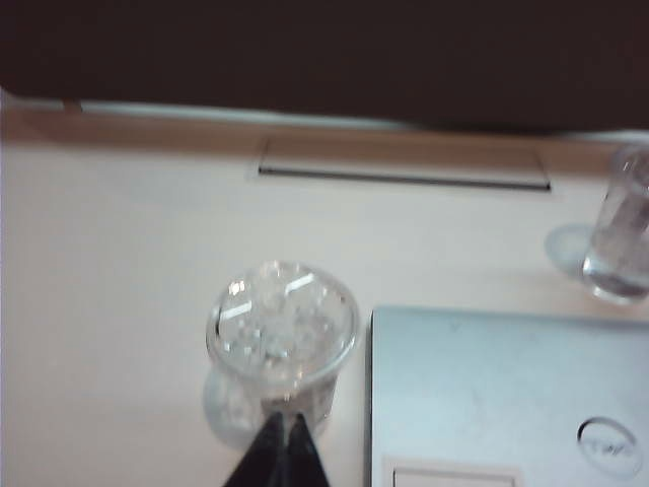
required jaw opening for the coffee cup seen at (282, 336):
86 mm
the coffee cup seen at (282, 336) to the silver Dell laptop seen at (487, 397) straight line:
172 mm
